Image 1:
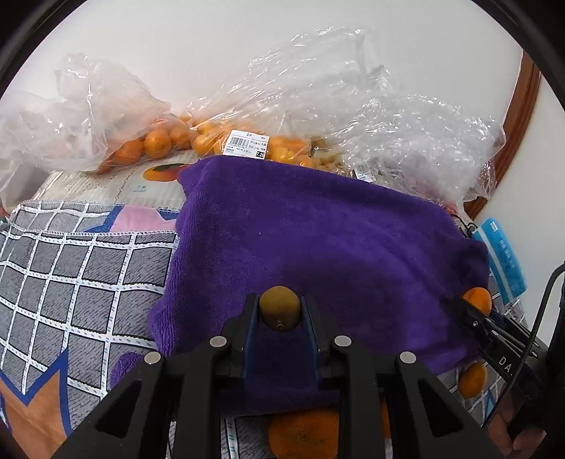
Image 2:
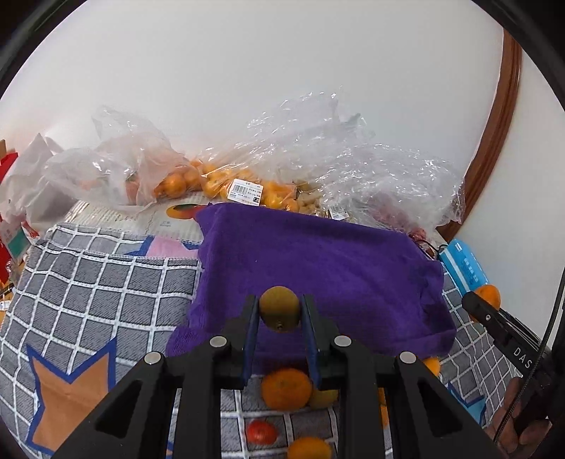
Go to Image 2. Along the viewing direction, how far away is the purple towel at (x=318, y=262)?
I'd estimate 29.4 cm.
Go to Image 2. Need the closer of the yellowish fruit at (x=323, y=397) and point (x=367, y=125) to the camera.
The yellowish fruit at (x=323, y=397) is nearer the lens.
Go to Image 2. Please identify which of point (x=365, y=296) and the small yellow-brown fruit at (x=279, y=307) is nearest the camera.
The small yellow-brown fruit at (x=279, y=307), I think.
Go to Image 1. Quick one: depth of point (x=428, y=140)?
It's roughly 21.5 cm from the lens.
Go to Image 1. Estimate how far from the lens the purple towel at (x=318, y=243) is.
That's 19.2 cm.
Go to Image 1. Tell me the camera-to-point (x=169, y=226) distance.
The camera is 16.8 cm from point (x=169, y=226).
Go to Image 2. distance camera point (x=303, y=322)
10.7 cm.
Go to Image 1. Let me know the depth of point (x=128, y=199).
The camera is 17.8 cm from point (x=128, y=199).
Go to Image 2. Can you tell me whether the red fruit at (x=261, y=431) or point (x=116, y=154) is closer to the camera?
Going with the red fruit at (x=261, y=431).
